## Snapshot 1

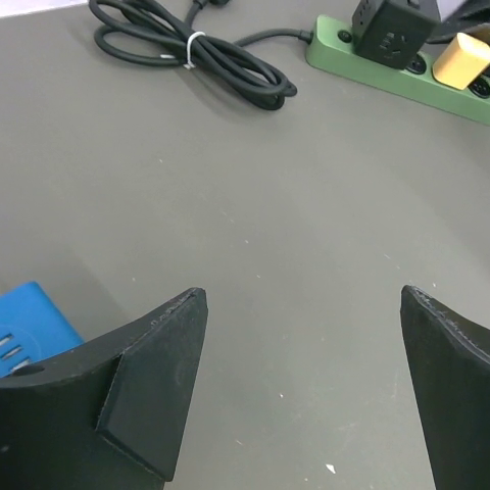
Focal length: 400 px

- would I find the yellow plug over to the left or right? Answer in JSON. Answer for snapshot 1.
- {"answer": "right"}
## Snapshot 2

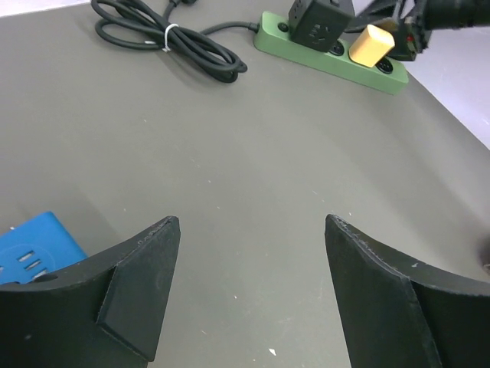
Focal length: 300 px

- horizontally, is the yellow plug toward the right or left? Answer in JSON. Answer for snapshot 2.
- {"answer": "right"}
